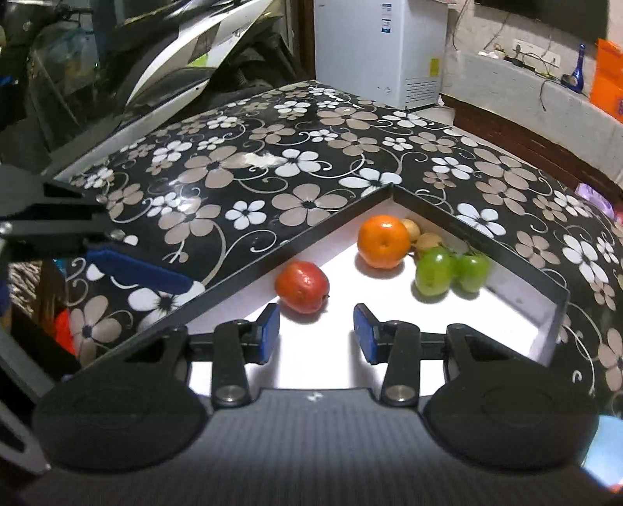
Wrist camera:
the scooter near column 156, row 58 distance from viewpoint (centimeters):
75.2
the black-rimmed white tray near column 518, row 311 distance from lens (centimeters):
17.8
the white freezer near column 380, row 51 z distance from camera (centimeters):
146.6
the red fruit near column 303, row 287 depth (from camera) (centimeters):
17.6
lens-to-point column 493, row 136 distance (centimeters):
139.1
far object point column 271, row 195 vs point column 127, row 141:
point column 127, row 141
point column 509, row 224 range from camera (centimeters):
25.8
